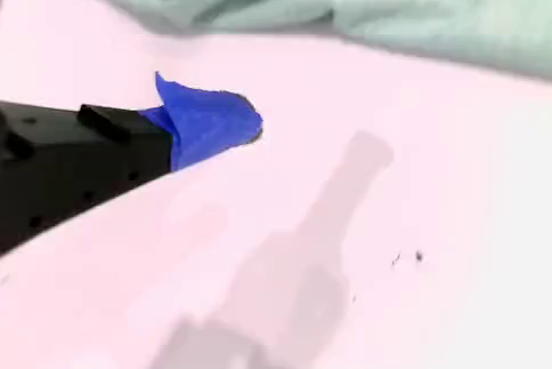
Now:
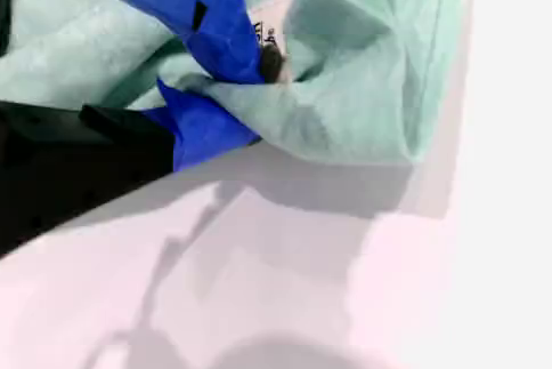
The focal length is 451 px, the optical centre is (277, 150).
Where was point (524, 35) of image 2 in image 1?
out of view
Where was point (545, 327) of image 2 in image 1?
out of view
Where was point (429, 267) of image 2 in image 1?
out of view
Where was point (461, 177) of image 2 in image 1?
out of view
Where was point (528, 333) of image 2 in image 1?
out of view
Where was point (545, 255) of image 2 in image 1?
out of view
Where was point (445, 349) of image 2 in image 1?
out of view
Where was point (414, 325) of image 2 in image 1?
out of view
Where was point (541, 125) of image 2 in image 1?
out of view
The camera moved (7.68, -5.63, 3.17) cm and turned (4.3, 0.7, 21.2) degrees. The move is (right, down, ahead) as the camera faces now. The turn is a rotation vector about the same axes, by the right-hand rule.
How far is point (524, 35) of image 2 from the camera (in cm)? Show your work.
In image 1: out of view, so can't triangulate
Depth ≈ 10.5 cm
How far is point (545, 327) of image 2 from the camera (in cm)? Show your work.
In image 1: out of view, so can't triangulate
Depth ≈ 9.1 cm
